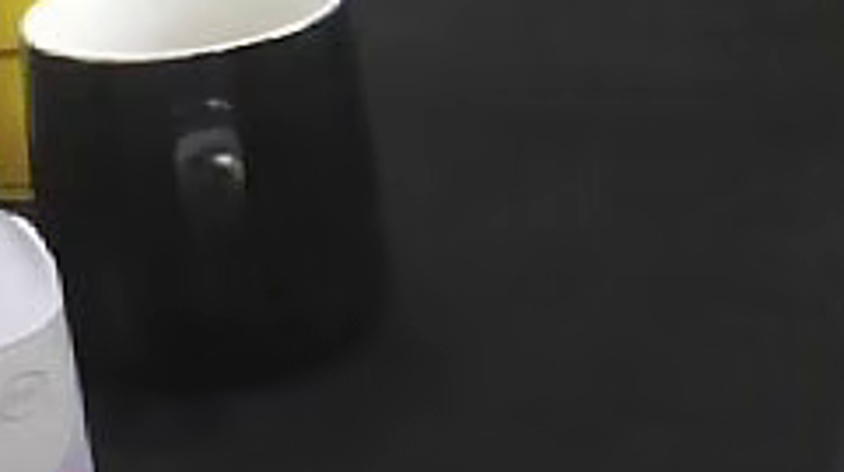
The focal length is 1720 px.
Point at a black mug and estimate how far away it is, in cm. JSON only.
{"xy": [197, 92], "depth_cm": 38.5}
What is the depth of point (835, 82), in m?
0.54
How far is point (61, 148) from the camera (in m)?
0.40
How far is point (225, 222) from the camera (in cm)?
37.8
